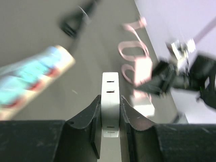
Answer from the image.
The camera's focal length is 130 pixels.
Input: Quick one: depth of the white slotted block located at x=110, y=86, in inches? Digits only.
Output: 5.0
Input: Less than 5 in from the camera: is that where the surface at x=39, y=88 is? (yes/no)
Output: no
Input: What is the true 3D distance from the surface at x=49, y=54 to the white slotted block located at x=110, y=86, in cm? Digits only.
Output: 16.6
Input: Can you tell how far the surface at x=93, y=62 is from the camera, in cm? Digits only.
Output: 40.0
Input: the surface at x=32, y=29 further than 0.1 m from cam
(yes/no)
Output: yes
